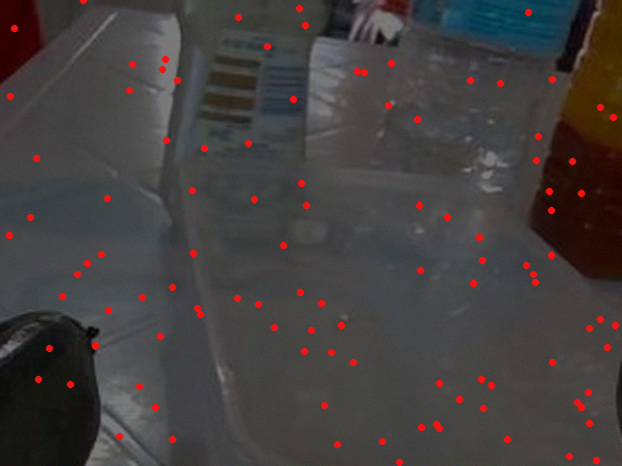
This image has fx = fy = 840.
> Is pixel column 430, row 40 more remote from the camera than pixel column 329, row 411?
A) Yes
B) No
A
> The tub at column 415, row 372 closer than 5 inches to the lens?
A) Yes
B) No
B
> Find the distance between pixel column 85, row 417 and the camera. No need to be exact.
4 inches
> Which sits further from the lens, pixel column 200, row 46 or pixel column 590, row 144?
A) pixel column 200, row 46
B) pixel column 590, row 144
B
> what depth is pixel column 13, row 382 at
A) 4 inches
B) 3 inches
B
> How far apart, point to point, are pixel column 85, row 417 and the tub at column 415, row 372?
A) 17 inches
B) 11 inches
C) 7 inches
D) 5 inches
C
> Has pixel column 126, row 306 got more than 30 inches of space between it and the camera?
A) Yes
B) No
B
